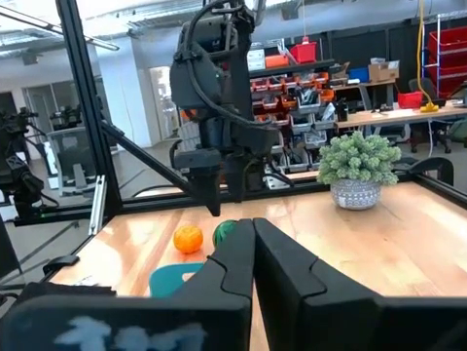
How far is the orange ball seen at (187, 235) from where the picture was taken? -> 0.533 meters
In the real world, how wide is the orange ball seen at (187, 235)? -> 0.050 meters
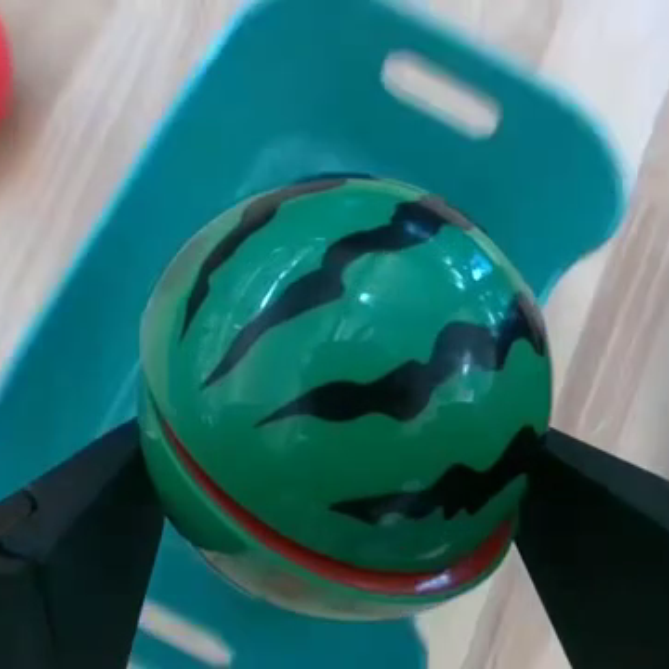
How far is the watermelon ball seen at (344, 350) from where the picture was taken? -> 0.069 meters
In the real world, how wide is the watermelon ball seen at (344, 350)? -> 0.054 meters
